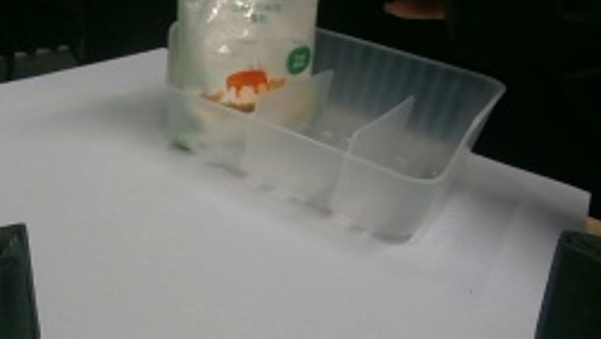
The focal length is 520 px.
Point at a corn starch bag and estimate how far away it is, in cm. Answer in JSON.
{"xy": [246, 5], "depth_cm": 39.3}
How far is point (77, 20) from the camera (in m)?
1.588
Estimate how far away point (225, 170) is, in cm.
40.6
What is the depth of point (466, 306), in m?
0.305
